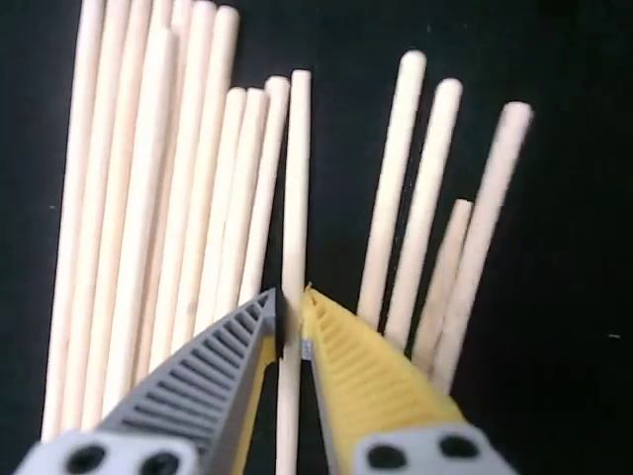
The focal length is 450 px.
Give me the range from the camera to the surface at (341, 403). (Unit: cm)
~8.9 cm.
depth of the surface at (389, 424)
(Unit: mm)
~83 mm.
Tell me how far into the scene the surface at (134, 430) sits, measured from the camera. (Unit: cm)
~7.7 cm.
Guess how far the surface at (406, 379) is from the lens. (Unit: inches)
~3.7 in.
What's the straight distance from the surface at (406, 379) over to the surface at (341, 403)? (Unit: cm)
~1.5 cm.
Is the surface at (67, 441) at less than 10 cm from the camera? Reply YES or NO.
YES.
